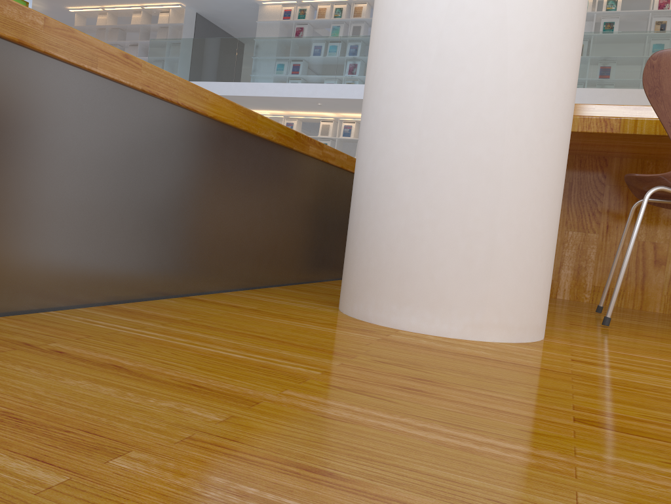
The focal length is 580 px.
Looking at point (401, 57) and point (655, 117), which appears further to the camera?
point (655, 117)

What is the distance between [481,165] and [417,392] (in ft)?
1.67

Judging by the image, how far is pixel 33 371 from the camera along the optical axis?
21.8 inches

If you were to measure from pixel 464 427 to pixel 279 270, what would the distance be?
105cm

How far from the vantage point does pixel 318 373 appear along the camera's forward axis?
2.21 ft

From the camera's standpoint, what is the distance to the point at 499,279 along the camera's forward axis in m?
1.03

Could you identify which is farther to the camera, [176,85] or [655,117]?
[655,117]

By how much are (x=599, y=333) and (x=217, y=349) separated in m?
0.97

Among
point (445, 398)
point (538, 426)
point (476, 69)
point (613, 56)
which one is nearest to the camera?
point (538, 426)

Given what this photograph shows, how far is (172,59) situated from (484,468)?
35.2ft

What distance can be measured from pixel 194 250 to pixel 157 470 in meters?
0.84

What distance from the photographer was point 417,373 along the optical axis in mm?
727

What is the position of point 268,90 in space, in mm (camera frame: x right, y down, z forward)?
(-1074, -2583, 9291)

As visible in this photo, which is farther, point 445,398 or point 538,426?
point 445,398

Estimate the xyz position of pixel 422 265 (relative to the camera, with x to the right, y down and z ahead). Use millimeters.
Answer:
(156, 24, 1036)

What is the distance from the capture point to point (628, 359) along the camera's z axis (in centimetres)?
101

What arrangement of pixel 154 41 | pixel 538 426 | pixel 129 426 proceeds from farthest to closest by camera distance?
pixel 154 41, pixel 538 426, pixel 129 426

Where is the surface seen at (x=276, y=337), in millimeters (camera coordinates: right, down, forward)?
(-86, 125, 852)

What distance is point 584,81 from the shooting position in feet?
25.2

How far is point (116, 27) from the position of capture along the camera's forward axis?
1202cm

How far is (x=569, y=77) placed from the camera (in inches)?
42.3

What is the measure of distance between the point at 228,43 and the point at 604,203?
8.67m

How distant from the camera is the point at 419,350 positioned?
88cm
